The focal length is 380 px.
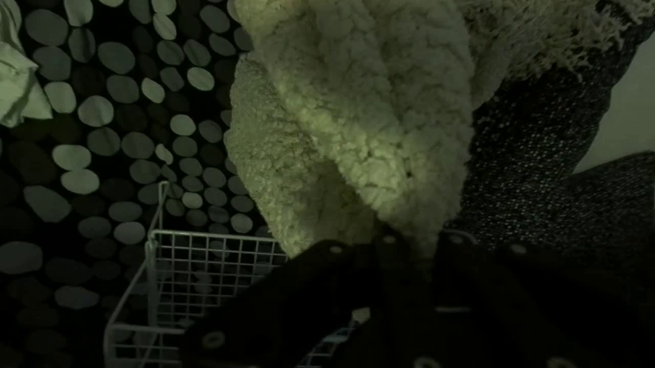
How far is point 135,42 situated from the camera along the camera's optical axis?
592 millimetres

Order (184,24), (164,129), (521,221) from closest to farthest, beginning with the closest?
1. (184,24)
2. (164,129)
3. (521,221)

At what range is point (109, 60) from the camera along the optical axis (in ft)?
1.975

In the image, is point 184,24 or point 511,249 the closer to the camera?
point 511,249

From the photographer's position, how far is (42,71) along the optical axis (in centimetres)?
58.6

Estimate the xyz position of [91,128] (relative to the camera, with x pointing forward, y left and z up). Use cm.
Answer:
(64.8, 41.1, 9.9)

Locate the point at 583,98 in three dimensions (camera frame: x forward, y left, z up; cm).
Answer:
(64.6, -43.6, 15.0)

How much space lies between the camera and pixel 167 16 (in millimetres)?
572

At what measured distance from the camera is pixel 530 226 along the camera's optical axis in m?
0.771

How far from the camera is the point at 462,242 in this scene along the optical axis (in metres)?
0.128

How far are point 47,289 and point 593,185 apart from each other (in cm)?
117.4

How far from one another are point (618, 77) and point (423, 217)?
0.724m

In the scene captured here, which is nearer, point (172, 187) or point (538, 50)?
point (538, 50)

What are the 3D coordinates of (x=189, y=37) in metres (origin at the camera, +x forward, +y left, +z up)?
(0.588, 0.220, 0.232)

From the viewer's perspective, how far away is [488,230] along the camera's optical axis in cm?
77.0

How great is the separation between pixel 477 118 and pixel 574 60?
0.172 m

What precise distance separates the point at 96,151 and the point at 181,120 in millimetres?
161

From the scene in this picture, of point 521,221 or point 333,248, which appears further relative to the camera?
point 521,221

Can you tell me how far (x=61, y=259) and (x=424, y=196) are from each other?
0.870 meters

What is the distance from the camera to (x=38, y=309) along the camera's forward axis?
0.826m

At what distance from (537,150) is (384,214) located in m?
0.648

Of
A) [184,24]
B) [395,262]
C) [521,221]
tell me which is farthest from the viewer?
[521,221]

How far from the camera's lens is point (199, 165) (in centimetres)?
71.5
